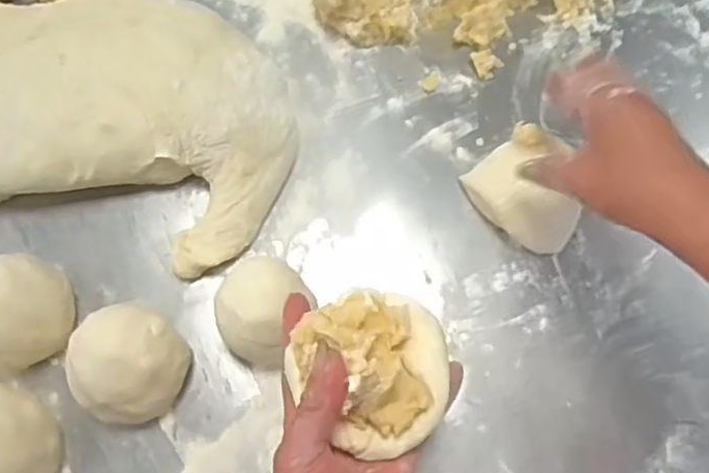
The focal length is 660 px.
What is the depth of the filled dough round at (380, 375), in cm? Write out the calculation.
Opposite edges: (365, 288), (365, 461)
Real span ≈ 9.9 cm
Apparent span = 461 − 288 = 173 px
Depth = focal length × real span / apparent span = 660 × 9.9 / 173 = 37.8 cm
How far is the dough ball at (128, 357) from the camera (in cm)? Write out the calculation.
Opposite edges: (63, 364), (191, 364)
Real span ≈ 9.6 cm
Apparent span = 191 − 63 = 128 px
Depth = focal length × real span / apparent span = 660 × 9.6 / 128 = 49.5 cm
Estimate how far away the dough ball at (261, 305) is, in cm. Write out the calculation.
Opposite edges: (277, 257), (240, 359)
Real span ≈ 8.4 cm
Apparent span = √((277 − 240)² + (359 − 257)²) = 109 px
Depth = focal length × real span / apparent span = 660 × 8.4 / 109 = 50.9 cm
